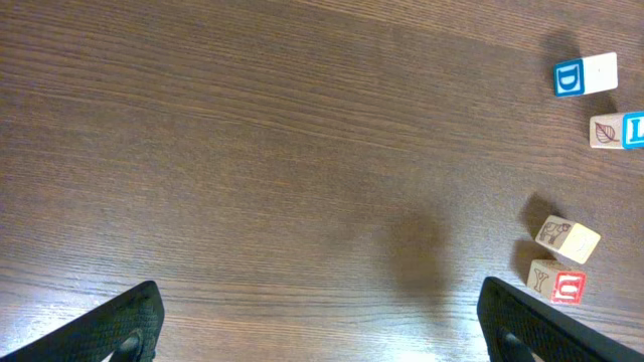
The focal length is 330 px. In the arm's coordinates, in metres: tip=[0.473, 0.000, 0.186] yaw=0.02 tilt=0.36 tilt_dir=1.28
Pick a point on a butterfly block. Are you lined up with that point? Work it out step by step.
Butterfly block: at (565, 235)
Going straight down, the gripper lands at: (296, 195)
Offset right in the image ≈ 0.241 m
Offset up in the image ≈ -0.036 m
Image right, in the arm's axes = (cos(yaw), sin(yaw)) = (cos(0.02), sin(0.02)) = (1.000, 0.020)
Image up, in the arm's axes = (-sin(yaw), cos(yaw)) = (-0.020, 1.000)
Move = offset right * image right + offset up * image up = 0.241 * (1.000, 0.020) + (-0.036) * (-0.020, 1.000) = (0.242, -0.031) m
Target = tip + move = (0.473, 0.000) + (0.242, -0.031) = (0.715, -0.031) m
Distance to move = sqrt(0.242^2 + (-0.031)^2) = 0.244 m
Lined up (within 0.02 m)? 0.244 >= 0.02, so no
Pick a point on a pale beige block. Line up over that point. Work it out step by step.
Pale beige block: at (607, 124)
Going straight down, the gripper lands at: (296, 195)
Offset right in the image ≈ 0.279 m
Offset up in the image ≈ 0.064 m
Image right, in the arm's axes = (cos(yaw), sin(yaw)) = (cos(0.02), sin(0.02)) = (1.000, 0.020)
Image up, in the arm's axes = (-sin(yaw), cos(yaw)) = (-0.020, 1.000)
Move = offset right * image right + offset up * image up = 0.279 * (1.000, 0.020) + 0.064 * (-0.020, 1.000) = (0.278, 0.070) m
Target = tip + move = (0.473, 0.000) + (0.278, 0.070) = (0.751, 0.070) m
Distance to move = sqrt(0.278^2 + 0.070^2) = 0.287 m
Lined up already (within 0.02 m)? 0.287 >= 0.02, so no
